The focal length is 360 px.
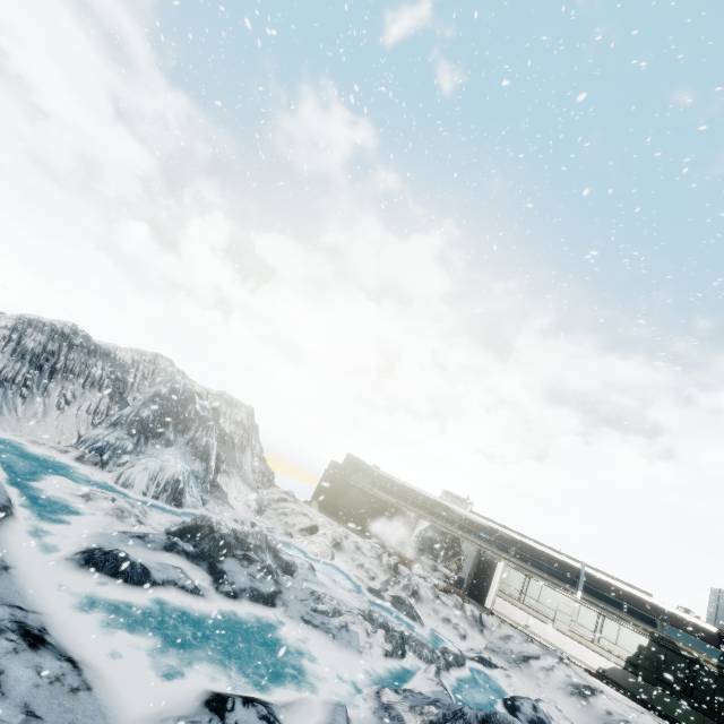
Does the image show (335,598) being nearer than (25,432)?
Yes

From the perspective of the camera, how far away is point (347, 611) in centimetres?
1290

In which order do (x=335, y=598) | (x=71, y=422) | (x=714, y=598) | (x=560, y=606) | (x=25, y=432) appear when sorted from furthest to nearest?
(x=714, y=598) → (x=560, y=606) → (x=71, y=422) → (x=25, y=432) → (x=335, y=598)

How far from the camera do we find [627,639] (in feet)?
58.7

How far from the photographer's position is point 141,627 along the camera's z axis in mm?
8102

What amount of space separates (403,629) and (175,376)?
1892cm

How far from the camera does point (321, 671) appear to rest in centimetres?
938

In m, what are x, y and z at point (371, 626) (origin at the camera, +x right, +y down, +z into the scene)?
(0.33, 9.18, 12.58)

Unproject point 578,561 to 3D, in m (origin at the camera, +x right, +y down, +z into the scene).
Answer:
(15.08, 13.90, 25.20)

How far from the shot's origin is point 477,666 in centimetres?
1488

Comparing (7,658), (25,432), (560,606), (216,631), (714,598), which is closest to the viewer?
(7,658)

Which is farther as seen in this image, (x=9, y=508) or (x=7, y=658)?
(x=9, y=508)

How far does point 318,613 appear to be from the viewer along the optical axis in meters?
12.0

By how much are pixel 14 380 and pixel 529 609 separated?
28569 mm

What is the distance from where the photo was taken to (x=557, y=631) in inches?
752

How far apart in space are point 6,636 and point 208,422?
18262 millimetres

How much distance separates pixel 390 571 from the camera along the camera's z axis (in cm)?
2025

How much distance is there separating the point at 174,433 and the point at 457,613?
18040mm

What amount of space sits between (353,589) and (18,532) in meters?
13.4

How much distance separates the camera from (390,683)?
1071 cm

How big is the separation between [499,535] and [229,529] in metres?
18.8

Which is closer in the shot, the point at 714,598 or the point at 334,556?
the point at 334,556

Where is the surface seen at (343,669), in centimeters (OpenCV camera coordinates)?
(-51, 846, 997)
